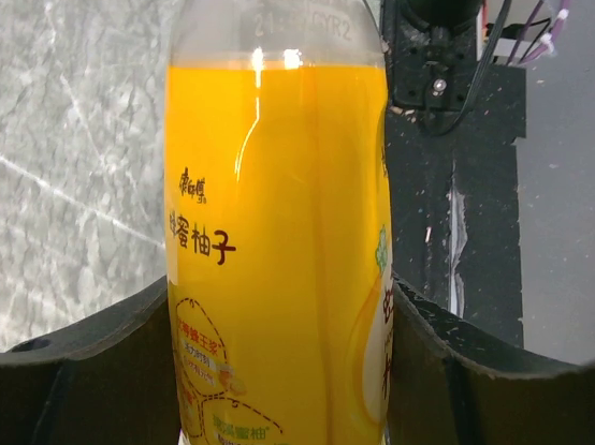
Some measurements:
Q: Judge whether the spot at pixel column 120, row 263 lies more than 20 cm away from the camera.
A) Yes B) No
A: A
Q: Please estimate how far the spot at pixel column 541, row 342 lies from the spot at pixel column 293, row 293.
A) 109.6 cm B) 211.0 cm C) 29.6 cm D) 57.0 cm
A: C
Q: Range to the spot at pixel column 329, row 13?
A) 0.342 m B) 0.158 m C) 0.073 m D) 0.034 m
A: C
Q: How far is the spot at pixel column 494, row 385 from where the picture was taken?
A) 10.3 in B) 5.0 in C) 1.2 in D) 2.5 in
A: C
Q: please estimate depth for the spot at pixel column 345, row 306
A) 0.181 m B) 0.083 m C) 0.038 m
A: B
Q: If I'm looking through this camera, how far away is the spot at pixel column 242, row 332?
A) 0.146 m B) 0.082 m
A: B
